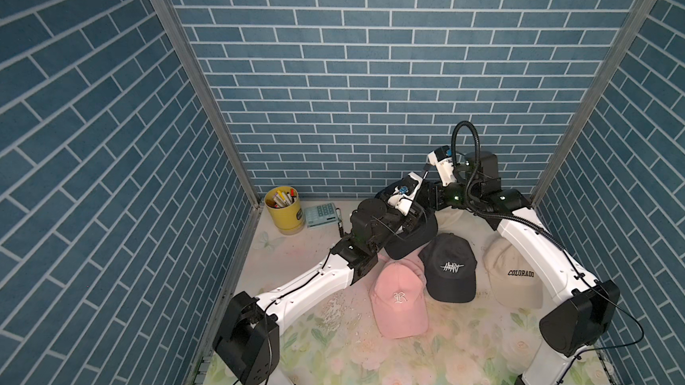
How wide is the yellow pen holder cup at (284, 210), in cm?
12.1
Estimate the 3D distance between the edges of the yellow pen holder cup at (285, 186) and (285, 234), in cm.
18.0
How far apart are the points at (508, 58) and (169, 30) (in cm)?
91.7
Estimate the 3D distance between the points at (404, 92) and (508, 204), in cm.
54.2
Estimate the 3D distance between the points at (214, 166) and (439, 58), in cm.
79.1
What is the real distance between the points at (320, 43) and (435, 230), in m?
0.616
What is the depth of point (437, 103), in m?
0.948
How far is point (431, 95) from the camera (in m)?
0.924
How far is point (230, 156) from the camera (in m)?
1.068
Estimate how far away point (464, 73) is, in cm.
87.5
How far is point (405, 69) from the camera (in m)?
0.863
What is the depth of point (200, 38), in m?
0.805
